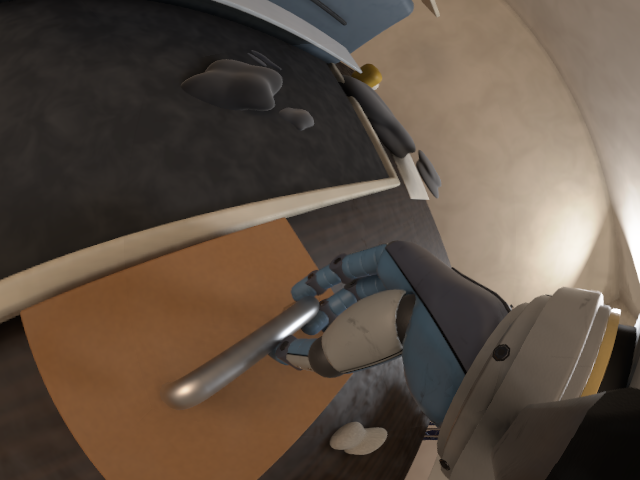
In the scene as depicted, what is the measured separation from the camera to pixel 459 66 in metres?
1.869

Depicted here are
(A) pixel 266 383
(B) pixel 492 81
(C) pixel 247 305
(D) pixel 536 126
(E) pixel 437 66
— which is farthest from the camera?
(E) pixel 437 66

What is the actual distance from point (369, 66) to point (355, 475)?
1.320 meters

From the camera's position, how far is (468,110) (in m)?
1.991

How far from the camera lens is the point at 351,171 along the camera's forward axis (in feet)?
1.883

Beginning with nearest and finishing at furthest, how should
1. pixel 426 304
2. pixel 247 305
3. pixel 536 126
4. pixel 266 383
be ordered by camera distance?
pixel 426 304, pixel 266 383, pixel 247 305, pixel 536 126

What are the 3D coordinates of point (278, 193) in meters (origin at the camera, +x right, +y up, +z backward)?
(-0.062, 0.070, -0.368)

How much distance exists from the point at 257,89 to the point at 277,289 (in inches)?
13.36

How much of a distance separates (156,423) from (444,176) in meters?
2.774

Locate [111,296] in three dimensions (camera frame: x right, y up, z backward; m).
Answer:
(-0.125, -0.034, -0.110)

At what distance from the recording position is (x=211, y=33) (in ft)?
1.177

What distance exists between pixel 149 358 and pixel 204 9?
655 millimetres

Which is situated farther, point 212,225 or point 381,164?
point 381,164

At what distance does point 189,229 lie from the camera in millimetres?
232

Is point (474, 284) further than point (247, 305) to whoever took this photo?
No

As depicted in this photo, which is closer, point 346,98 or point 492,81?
point 346,98

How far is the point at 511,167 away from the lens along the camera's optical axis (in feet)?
6.257

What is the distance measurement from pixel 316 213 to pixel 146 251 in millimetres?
312

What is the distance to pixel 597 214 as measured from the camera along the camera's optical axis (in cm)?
139.6

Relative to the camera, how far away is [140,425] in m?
0.084

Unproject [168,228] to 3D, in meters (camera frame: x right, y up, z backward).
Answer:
(-0.149, 0.011, -0.215)

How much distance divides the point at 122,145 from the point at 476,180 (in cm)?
272.9

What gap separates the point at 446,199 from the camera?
7.900 ft
